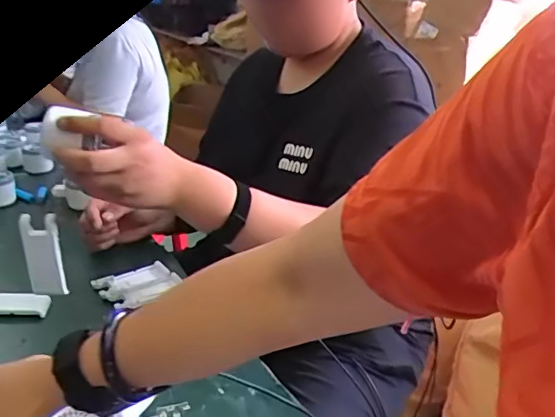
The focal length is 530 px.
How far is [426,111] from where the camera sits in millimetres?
916

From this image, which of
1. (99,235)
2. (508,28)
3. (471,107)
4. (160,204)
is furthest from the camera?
(508,28)

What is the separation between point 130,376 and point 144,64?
994mm

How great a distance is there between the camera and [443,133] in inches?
9.47

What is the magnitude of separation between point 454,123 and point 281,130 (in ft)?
2.55

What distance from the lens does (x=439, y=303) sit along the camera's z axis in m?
0.27

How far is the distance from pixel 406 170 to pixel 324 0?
2.501 feet

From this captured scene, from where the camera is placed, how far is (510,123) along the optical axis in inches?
8.54

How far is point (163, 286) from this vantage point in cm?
75.4

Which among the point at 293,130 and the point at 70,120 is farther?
the point at 293,130

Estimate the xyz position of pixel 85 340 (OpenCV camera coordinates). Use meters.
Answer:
(-0.146, 0.100, 0.402)

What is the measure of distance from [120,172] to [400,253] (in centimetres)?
36.6

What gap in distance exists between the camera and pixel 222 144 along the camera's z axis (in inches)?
39.62

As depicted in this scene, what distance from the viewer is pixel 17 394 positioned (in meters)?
0.40

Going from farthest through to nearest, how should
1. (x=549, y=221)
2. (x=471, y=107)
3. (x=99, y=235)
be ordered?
(x=99, y=235)
(x=471, y=107)
(x=549, y=221)

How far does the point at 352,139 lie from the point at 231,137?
23.4cm

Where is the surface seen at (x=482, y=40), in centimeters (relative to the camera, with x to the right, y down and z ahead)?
(67.0, -54.9, 173.2)

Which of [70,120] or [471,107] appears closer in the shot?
[471,107]

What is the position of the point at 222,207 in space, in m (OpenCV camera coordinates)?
(-0.066, -0.001, 0.636)

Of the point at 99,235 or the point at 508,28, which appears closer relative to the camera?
the point at 99,235

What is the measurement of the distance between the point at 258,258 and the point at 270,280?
18mm

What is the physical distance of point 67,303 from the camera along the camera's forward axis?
685 mm

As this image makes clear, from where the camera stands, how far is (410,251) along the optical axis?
0.855 feet
